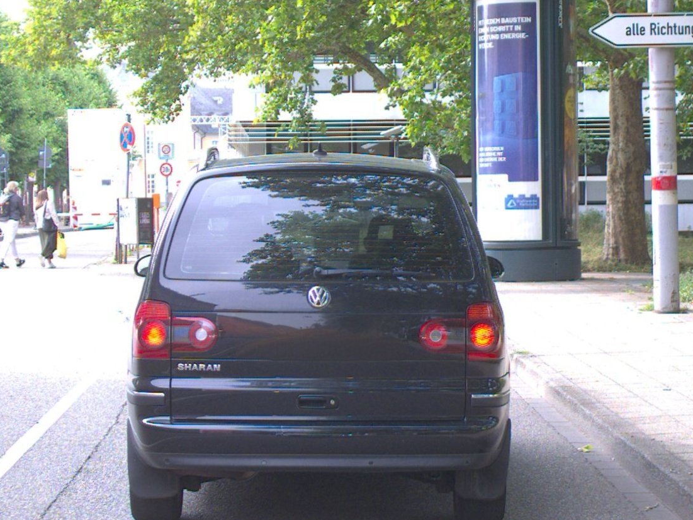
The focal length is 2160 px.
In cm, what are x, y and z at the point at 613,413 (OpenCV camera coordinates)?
(173, 99, 1398)

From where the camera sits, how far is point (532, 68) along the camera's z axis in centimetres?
2997

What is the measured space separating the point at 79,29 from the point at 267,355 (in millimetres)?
42692

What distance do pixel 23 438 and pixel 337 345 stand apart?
5051mm

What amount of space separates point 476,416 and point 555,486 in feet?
8.97

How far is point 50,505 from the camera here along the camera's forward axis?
10684mm

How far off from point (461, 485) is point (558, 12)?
21574mm

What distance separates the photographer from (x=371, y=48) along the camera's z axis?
188 ft

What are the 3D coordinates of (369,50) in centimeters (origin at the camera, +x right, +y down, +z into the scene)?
(61, -552, 5713)

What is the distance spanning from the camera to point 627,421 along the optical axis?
13.5 metres

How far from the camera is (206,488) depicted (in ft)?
29.5

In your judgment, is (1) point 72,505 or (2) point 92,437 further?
(2) point 92,437

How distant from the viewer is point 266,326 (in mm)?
8958

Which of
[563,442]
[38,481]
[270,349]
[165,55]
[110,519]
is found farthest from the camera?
[165,55]

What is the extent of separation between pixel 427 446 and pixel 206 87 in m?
50.4

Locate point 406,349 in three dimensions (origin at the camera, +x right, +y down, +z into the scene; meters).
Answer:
(0.25, 0.37, 8.97)

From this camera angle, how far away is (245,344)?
8975mm

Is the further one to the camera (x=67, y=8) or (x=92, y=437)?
(x=67, y=8)

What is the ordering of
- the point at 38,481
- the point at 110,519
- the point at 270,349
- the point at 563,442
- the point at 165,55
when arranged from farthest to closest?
the point at 165,55 → the point at 563,442 → the point at 38,481 → the point at 110,519 → the point at 270,349

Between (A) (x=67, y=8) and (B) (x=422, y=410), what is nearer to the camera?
(B) (x=422, y=410)

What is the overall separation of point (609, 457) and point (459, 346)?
4.09 m

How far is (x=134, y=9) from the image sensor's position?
48.7 meters

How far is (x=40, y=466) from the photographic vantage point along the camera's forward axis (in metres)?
12.2
